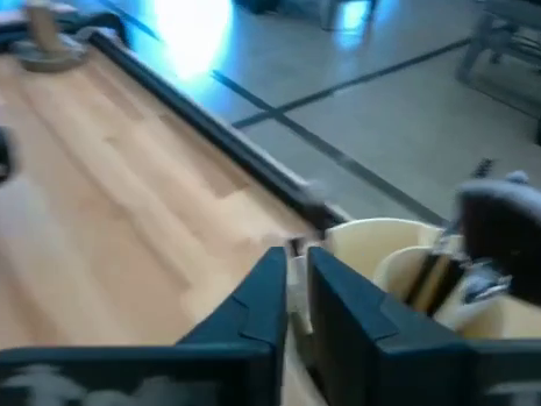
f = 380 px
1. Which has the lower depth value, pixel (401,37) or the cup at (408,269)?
cup at (408,269)
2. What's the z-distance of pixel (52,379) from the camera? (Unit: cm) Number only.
3.3
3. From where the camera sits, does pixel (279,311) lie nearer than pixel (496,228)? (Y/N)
Y.
